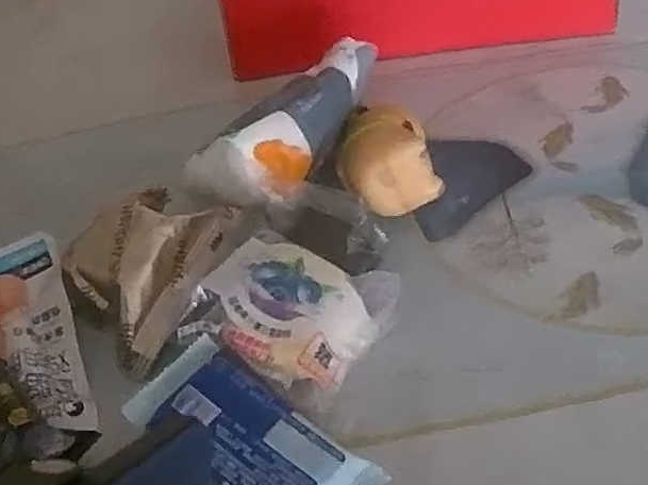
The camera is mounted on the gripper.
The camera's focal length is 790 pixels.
Operator: Is it wrong to say that the blue wrapper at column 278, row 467 sits right of the yellow plush toy from the camera's point of view?
Robot: yes
Operator: To move the blue wrapper onto the spot of the yellow plush toy by the shortest path, which way does it go in the image, right or left?
Robot: right
Operator: Looking from the bottom of the picture upward, is the yellow plush toy seen later than the blue wrapper?
Robot: yes
